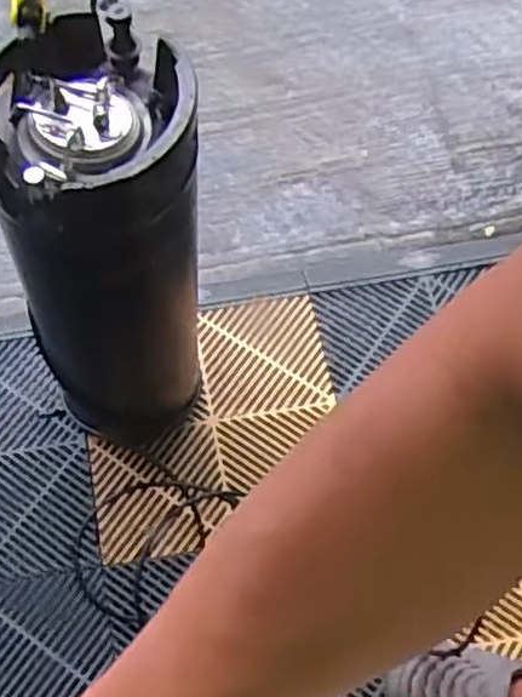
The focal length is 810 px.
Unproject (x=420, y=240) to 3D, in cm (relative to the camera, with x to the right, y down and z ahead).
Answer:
(26.0, -17.4, 137.5)

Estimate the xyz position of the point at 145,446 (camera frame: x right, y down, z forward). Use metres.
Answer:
(-0.169, 0.145, 1.169)

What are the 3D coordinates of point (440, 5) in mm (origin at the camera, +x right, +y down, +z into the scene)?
(339, -653, 1651)

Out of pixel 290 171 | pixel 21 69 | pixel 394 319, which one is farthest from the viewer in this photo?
pixel 290 171

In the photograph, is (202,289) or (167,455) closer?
(167,455)

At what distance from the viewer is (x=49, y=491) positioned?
1.161m

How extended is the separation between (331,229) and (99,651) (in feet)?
2.553

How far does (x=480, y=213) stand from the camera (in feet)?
4.601

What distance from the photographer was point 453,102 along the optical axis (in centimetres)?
152.5

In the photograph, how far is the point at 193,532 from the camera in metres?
1.146

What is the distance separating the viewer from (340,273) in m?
1.343

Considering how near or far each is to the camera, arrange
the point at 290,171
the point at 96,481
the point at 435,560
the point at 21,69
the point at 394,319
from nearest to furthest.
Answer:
the point at 435,560 < the point at 21,69 < the point at 96,481 < the point at 394,319 < the point at 290,171

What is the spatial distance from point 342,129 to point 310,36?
10.51 inches

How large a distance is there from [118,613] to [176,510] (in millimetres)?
166

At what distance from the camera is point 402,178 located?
1.450m

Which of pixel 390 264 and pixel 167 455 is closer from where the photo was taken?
pixel 167 455

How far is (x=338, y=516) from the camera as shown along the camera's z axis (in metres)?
0.273

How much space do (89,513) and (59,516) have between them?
0.148ft

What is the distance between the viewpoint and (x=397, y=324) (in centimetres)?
129.0

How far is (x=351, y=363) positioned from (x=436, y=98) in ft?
1.896

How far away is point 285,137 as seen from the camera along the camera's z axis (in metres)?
1.520

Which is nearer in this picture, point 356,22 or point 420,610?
point 420,610

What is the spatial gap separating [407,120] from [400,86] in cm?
8.8
